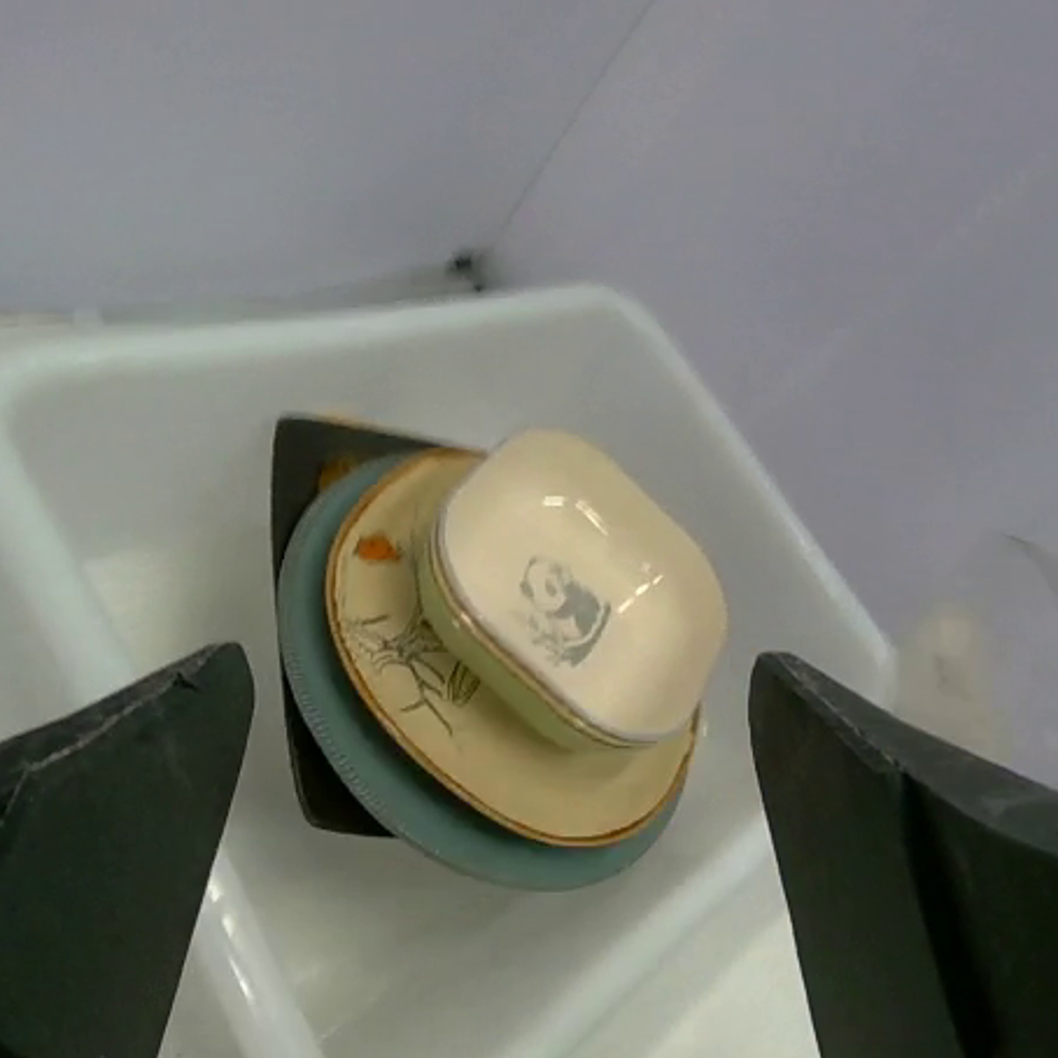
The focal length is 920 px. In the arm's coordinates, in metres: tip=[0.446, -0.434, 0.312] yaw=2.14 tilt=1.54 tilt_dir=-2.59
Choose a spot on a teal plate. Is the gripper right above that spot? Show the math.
Teal plate: pixel (388, 781)
Spot straight below the gripper: (222, 912)
Offset right in the picture ≈ 0.057 m
Offset up in the picture ≈ 0.065 m
Picture right, in the arm's axes = (cos(yaw), sin(yaw)) = (cos(2.14), sin(2.14)) = (-0.539, 0.842)
Picture up, in the arm's axes = (-sin(yaw), cos(yaw)) = (-0.842, -0.539)
Move = offset right * picture right + offset up * picture up = 0.057 * (-0.539, 0.842) + 0.065 * (-0.842, -0.539) = (-0.085, 0.013) m
Target = tip + move = (0.446, -0.434) + (-0.085, 0.013) = (0.361, -0.421) m
Length of the move = sqrt((-0.085)^2 + 0.013^2) = 0.086 m
Lined up (within 0.02 m)? 0.086 >= 0.02, so no
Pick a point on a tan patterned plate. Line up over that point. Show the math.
Tan patterned plate: pixel (562, 798)
Spot straight below the gripper: (222, 912)
Offset right in the picture ≈ 0.133 m
Offset up in the picture ≈ 0.075 m
Picture right, in the arm's axes = (cos(yaw), sin(yaw)) = (cos(2.14), sin(2.14)) = (-0.539, 0.842)
Picture up, in the arm's axes = (-sin(yaw), cos(yaw)) = (-0.842, -0.539)
Move = offset right * picture right + offset up * picture up = 0.133 * (-0.539, 0.842) + 0.075 * (-0.842, -0.539) = (-0.135, 0.072) m
Target = tip + move = (0.446, -0.434) + (-0.135, 0.072) = (0.311, -0.362) m
Length of the move = sqrt((-0.135)^2 + 0.072^2) = 0.153 m
Lined up before the move (within 0.02 m)? 0.153 >= 0.02, so no
